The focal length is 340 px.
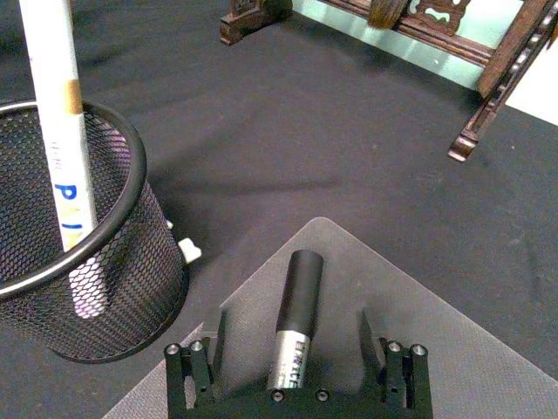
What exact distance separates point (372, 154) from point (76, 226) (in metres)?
0.206

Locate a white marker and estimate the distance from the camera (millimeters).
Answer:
(54,113), 127 millimeters

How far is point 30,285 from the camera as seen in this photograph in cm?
9.7

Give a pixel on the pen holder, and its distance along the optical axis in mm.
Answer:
[122, 288], 137 mm

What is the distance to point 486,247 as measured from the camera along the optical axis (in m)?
0.218

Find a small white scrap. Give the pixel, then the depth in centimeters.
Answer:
(188, 251), 21.0 centimeters

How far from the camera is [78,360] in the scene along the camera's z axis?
0.169 metres

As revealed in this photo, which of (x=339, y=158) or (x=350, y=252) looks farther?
(x=339, y=158)

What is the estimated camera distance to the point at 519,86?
0.294 m

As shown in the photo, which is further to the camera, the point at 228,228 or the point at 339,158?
the point at 339,158

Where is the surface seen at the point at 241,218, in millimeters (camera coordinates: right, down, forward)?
(-23, 6, 228)

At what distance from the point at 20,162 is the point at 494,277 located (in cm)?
25.9

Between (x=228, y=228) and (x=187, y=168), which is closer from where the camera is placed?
(x=228, y=228)

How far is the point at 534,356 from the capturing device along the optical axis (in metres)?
0.179

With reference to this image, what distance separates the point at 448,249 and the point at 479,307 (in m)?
0.039

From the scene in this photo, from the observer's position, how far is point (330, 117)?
29.1 cm

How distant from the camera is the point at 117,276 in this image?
0.129 meters

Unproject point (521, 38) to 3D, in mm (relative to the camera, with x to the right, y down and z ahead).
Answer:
(159, -111, 221)

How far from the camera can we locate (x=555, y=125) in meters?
0.291

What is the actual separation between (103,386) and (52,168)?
0.108 metres
